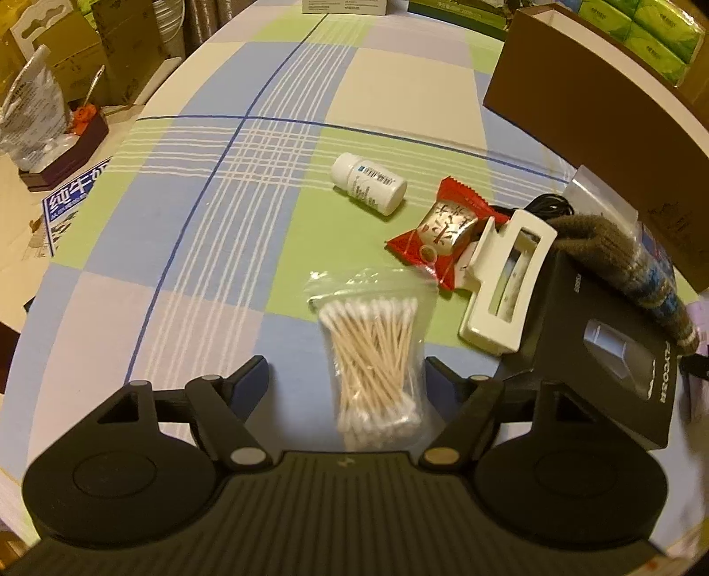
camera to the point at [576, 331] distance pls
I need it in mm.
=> 139 millimetres.
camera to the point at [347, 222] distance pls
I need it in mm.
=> 214 millimetres.
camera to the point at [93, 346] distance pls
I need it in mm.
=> 163 millimetres.
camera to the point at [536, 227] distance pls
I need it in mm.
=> 176 millimetres.
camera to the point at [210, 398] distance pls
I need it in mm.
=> 84 millimetres.
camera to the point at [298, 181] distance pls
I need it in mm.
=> 229 millimetres.
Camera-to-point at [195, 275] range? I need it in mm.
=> 190 millimetres.
